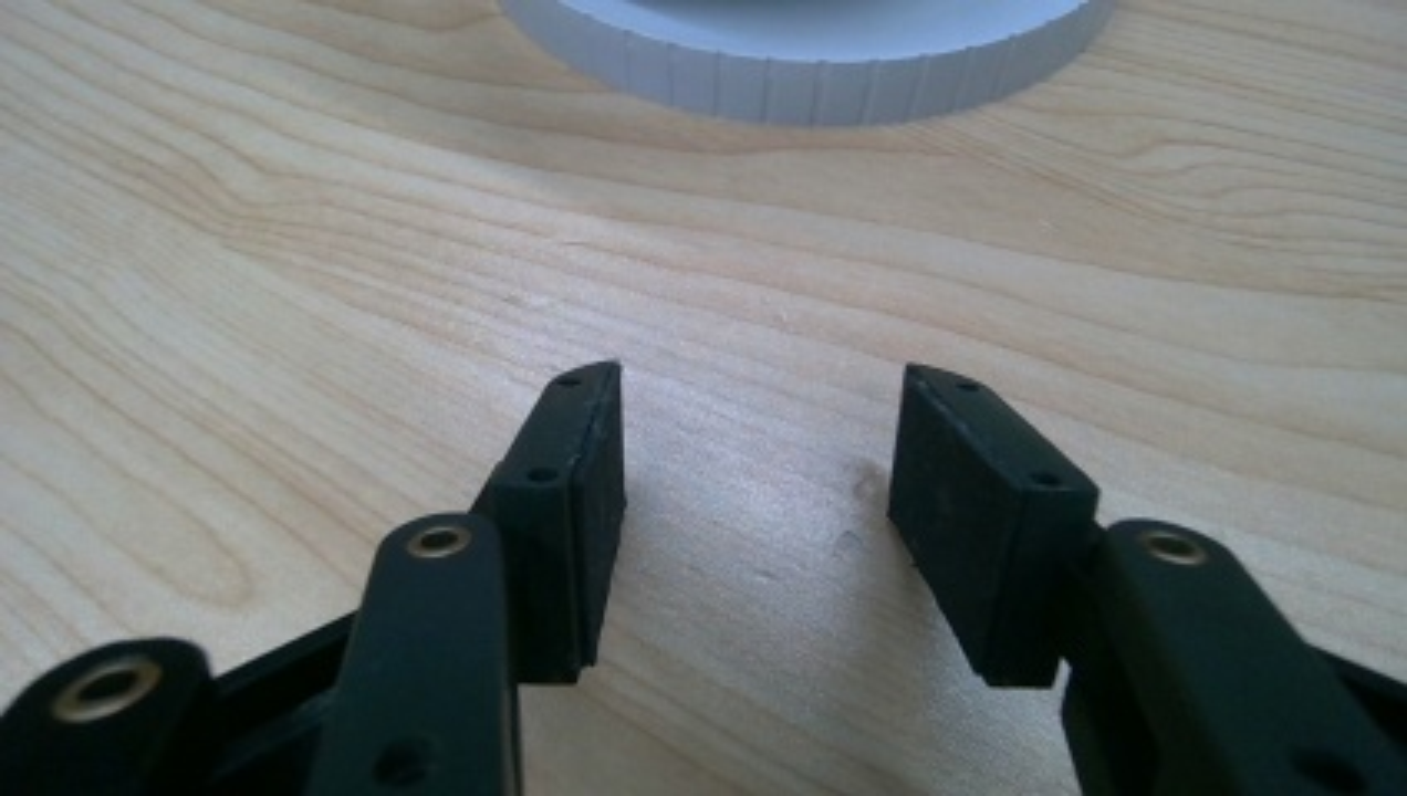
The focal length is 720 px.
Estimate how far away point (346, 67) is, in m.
0.162
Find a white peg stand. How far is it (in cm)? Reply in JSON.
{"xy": [774, 61], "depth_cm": 14.1}
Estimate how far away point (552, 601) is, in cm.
7.0
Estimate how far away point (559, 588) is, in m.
0.070
